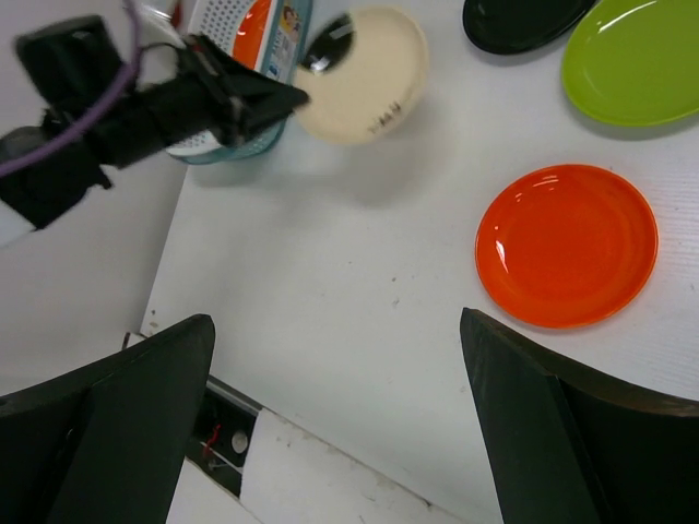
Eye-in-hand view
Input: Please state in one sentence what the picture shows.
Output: The picture shows a robot workspace with colourful dishes on a white table, viewed from above between two dark gripper fingers, with another robotic gripper at the upper left.
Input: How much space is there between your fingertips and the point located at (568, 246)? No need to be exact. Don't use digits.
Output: Thirty centimetres
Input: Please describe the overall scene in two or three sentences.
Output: The photo looks down on a white, somewhat marked tabletop holding glossy dishes in orange, green and black. At the upper left, a black robotic gripper with a purple cable holds or touches a cream-coloured round object, near a light blue and white basket. Two dark gripper fingers extend into the view from the lower corners.
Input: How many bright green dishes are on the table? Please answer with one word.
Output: One
